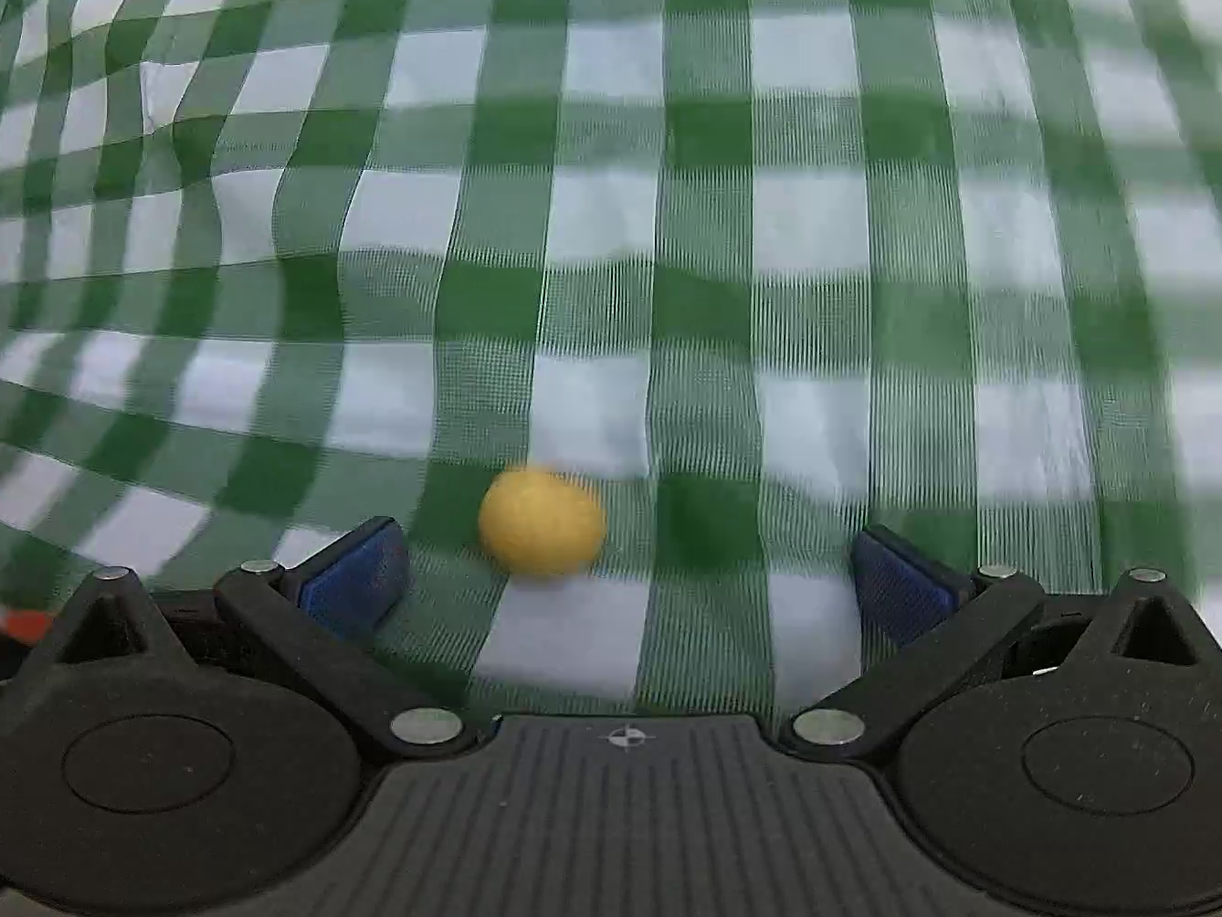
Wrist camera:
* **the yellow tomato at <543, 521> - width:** 1.1 in
